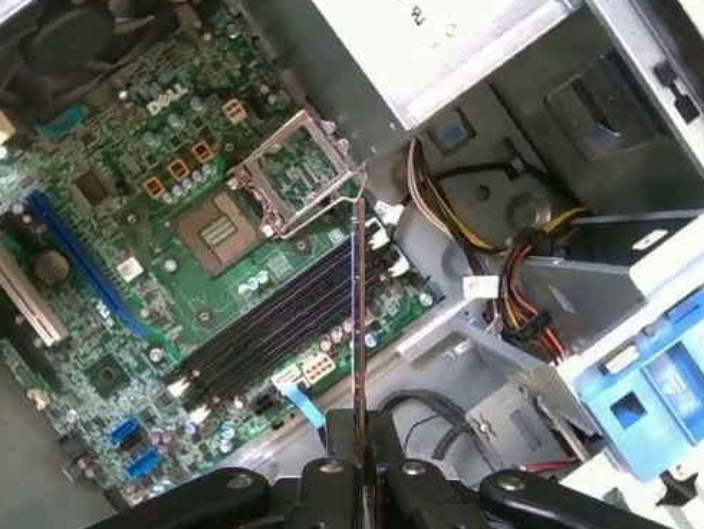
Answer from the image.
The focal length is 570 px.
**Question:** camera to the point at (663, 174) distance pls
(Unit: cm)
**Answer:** approximately 24.5 cm

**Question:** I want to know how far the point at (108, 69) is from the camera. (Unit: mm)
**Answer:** approximately 286 mm

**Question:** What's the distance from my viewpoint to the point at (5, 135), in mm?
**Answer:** approximately 311 mm

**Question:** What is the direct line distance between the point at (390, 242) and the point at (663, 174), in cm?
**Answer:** approximately 15.4 cm

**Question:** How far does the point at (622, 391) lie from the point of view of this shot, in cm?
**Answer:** approximately 21.2 cm

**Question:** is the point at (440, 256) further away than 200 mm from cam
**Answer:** yes

